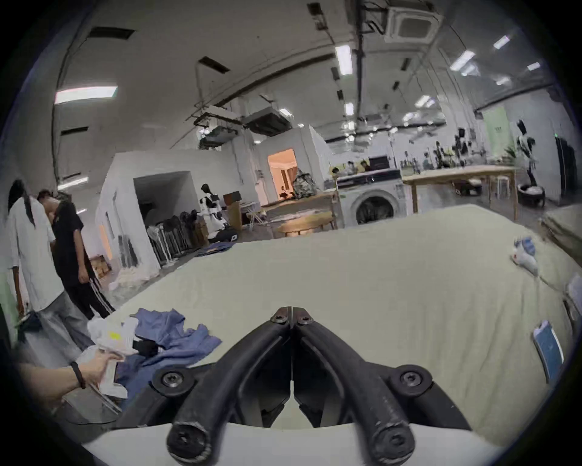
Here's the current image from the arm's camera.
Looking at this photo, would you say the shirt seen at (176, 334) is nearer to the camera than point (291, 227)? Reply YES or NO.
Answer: YES.
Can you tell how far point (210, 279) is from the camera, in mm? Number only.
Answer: 753
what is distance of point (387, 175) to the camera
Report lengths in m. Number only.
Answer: 1.249
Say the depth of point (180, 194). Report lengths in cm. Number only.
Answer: 495.4
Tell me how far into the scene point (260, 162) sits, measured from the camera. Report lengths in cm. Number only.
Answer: 666.4
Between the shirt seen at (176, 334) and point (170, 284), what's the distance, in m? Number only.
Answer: 0.486
